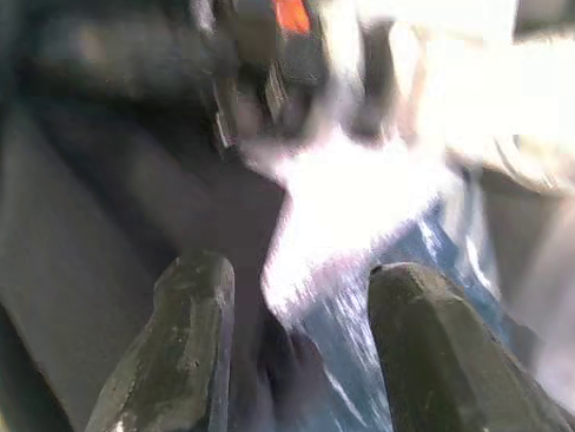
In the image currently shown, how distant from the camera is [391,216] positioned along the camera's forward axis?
0.384 m

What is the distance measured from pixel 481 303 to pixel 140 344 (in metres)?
0.519

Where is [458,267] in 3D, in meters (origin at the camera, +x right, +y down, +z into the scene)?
(0.173, 0.053, 0.489)

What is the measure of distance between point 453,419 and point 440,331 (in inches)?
0.51

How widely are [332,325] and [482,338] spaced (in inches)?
13.81

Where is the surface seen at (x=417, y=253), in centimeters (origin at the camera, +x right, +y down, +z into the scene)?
(12.0, 3.5, 44.8)

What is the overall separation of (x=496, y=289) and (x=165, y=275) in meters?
0.518

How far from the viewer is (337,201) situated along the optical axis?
1.050 ft

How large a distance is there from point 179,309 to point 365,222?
0.985ft

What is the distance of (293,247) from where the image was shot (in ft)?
1.045

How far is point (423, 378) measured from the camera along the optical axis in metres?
0.069

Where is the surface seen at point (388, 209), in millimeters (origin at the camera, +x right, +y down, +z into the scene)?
(77, -5, 374)

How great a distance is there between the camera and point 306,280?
35.3 centimetres

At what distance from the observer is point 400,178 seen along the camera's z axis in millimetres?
359

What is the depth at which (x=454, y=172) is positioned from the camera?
1.391 feet

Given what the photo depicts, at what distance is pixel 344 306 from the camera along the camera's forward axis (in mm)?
408

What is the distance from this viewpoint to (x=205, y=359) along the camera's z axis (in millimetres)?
61
